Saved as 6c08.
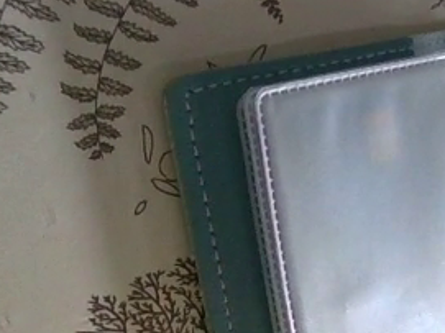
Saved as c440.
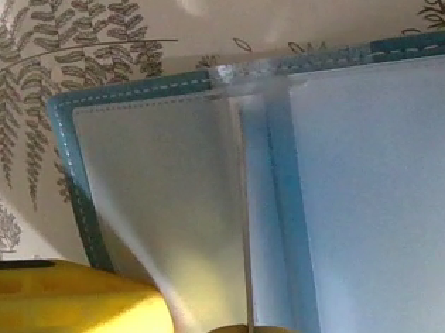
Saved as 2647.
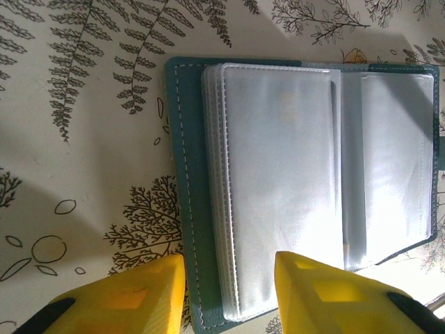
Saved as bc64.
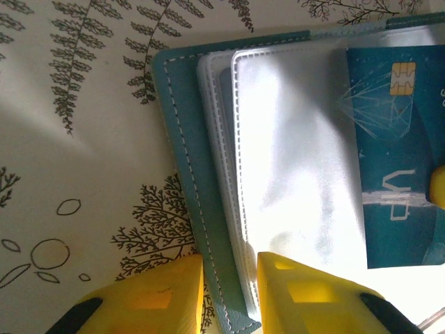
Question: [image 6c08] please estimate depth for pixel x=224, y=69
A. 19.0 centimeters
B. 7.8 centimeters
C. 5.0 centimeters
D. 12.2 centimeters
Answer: D.

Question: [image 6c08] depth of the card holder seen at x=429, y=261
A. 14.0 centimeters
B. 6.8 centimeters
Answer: A.

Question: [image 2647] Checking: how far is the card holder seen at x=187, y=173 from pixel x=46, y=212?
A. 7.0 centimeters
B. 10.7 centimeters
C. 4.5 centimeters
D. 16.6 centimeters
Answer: C.

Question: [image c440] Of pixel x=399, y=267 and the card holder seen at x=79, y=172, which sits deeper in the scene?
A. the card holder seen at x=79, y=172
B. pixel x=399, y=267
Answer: A.

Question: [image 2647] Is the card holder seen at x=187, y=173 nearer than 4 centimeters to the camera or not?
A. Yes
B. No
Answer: B.

